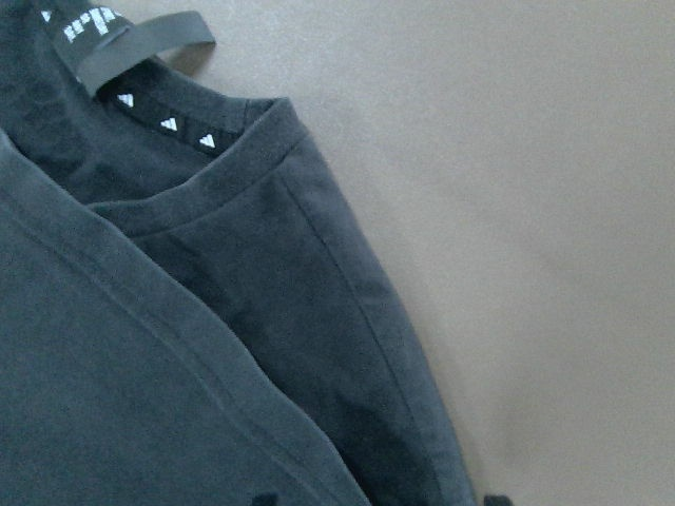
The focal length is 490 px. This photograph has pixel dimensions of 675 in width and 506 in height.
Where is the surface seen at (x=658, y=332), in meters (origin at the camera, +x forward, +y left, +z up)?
(0.160, -0.105, -0.027)

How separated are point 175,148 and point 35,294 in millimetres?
80

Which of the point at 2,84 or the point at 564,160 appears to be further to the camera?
the point at 2,84

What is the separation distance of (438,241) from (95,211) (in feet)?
0.431

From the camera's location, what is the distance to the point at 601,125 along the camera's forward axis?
0.169 m

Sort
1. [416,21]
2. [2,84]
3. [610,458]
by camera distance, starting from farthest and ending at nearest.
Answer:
[2,84], [416,21], [610,458]

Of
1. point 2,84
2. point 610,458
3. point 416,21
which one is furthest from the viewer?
point 2,84

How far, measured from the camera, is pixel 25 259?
0.632 ft

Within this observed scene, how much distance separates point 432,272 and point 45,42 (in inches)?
7.28

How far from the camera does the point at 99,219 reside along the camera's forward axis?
0.606 ft

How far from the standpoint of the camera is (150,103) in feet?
0.639

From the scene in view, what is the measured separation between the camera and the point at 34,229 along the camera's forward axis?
191mm

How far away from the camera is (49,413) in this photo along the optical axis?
18.5cm

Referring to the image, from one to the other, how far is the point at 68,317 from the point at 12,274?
0.031 m

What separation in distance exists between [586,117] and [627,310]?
0.222 feet

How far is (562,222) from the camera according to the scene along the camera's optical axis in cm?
16.8

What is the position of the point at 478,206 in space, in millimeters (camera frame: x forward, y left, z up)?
(173, -49, 16)

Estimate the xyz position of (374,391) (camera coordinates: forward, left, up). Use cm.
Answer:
(16.6, -1.2, -4.8)

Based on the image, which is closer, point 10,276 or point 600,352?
point 600,352

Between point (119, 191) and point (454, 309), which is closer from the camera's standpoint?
point (454, 309)

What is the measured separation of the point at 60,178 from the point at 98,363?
0.076 metres

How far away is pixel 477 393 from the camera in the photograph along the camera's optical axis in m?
0.167

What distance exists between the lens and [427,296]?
173mm
